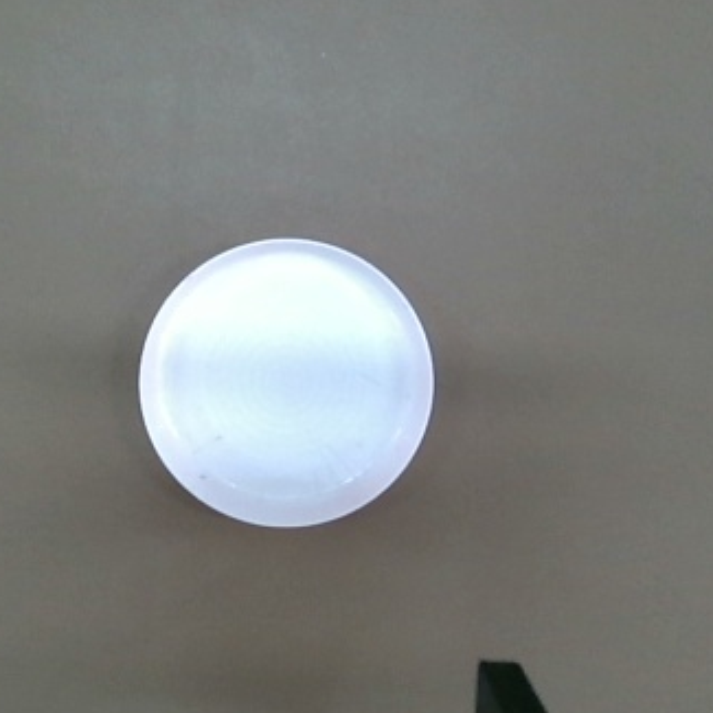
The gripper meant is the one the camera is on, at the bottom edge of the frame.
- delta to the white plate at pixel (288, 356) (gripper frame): Right: 0.5in, up: 1.0in and forward: 15.3in.
